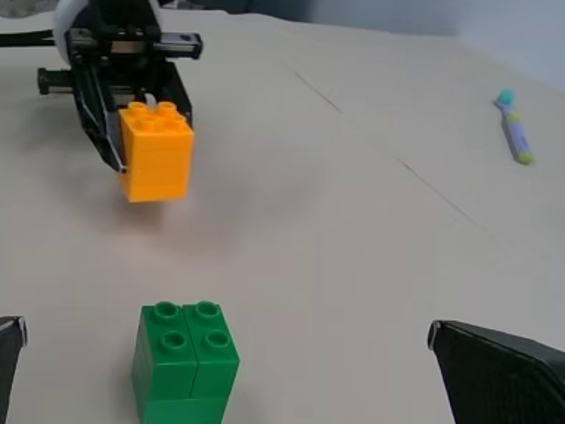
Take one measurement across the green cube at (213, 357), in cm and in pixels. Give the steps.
Real size: about 3.6 cm
Edges: (208, 301), (217, 398)
Size in pixels = sqrt((217 - 208)^2 + (398 - 301)^2) = 97 px
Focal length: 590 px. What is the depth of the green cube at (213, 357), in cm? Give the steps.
Depth = focal length * real size / size in pixels = 590 * 3.6 / 97 = 21.9 cm
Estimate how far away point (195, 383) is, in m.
0.205
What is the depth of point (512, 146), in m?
0.537
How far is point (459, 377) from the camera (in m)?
0.091
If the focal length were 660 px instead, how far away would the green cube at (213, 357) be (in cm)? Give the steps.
Depth = focal length * real size / size in pixels = 660 * 3.6 / 97 = 24.5 cm
